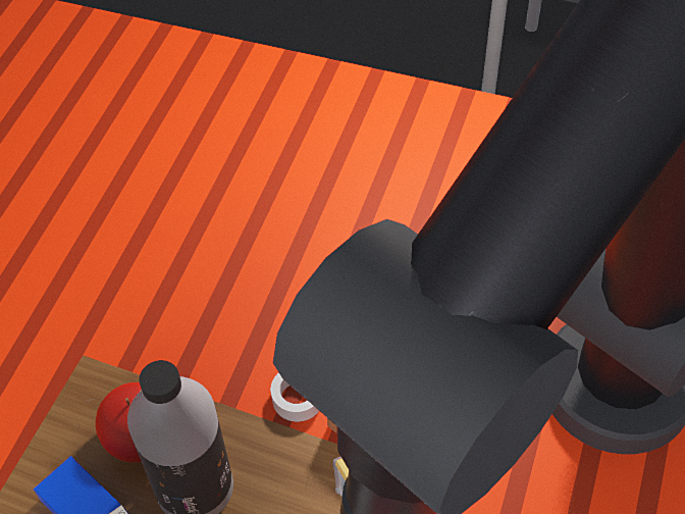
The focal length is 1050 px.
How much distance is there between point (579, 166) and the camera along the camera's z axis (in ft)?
1.573

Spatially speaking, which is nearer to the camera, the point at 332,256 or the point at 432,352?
the point at 432,352

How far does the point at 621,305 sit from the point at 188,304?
43.9 cm

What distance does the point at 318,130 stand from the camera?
3.889 feet

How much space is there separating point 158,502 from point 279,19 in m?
1.794

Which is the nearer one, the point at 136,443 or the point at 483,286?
the point at 483,286

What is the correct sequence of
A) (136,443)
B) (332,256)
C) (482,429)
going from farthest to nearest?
(136,443) > (332,256) > (482,429)

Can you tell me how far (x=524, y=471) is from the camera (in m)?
0.938

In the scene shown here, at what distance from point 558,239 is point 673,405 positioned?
509 millimetres

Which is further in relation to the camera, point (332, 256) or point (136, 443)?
point (136, 443)

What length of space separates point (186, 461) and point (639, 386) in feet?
1.267

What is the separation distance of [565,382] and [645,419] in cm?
43.2

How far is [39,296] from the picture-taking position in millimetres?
1060

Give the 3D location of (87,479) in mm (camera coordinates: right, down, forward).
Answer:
(-223, 195, 913)

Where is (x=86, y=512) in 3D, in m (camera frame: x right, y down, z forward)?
(-0.220, 0.219, 0.895)

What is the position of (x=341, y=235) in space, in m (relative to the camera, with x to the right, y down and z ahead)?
(-0.001, -0.023, 1.097)

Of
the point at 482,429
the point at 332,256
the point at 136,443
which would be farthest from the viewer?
the point at 136,443

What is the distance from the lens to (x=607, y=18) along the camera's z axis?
48.2cm

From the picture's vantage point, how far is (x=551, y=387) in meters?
0.514

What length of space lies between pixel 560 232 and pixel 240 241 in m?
0.646

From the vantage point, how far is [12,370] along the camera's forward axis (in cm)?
100.9

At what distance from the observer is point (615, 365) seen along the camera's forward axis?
888 millimetres

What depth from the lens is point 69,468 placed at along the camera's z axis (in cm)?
92.0
